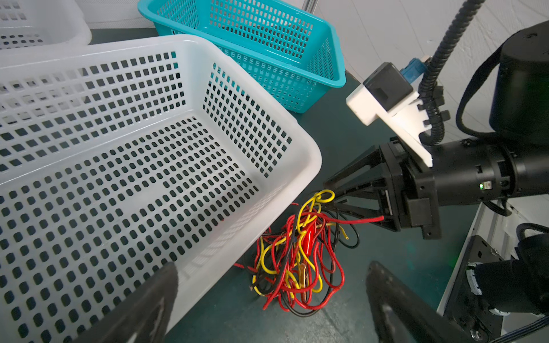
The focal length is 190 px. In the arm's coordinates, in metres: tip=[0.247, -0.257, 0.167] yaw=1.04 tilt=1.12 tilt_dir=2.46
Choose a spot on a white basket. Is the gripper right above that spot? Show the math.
White basket: pixel (159, 160)
Going straight down, the gripper lands at: (230, 297)
Offset right in the picture: about -0.120 m
Offset up in the picture: about 0.151 m
Picture right, in the arm's axes = (cos(yaw), sin(yaw)) = (cos(1.04), sin(1.04)) = (0.506, 0.862)
Picture up, in the arm's axes = (-sin(yaw), cos(yaw)) = (-0.862, 0.506)
Move = offset right * picture right + offset up * picture up = -0.120 * (0.506, 0.862) + 0.151 * (-0.862, 0.506) = (-0.191, -0.027) m
New position = tip + move = (0.247, -0.257) + (-0.191, -0.027) = (0.056, -0.284) m
Distance to move = sqrt((-0.191)^2 + (-0.027)^2) = 0.193 m
Lined up (within 0.02 m)? 0.193 >= 0.02, so no
